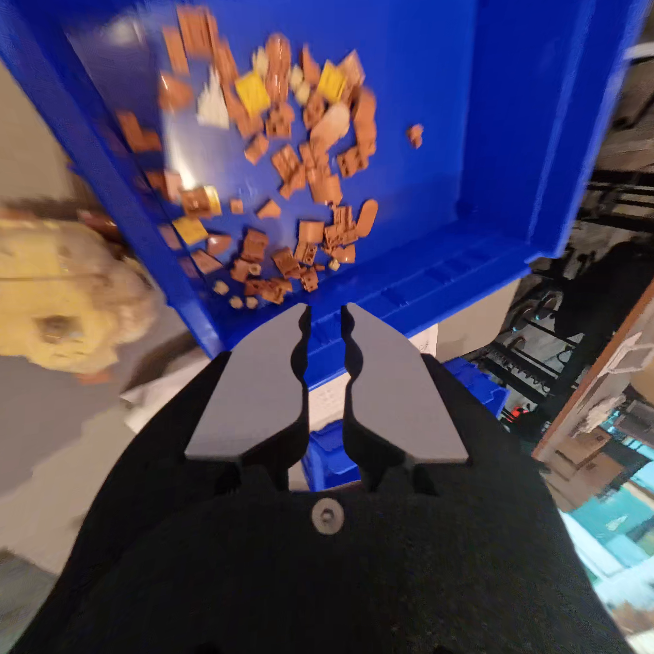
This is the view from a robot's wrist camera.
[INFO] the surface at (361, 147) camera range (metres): 0.21
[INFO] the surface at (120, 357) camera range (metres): 0.22
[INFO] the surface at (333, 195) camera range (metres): 0.21
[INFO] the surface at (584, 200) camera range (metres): 1.66
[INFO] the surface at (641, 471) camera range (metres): 3.83
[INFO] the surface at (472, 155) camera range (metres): 0.25
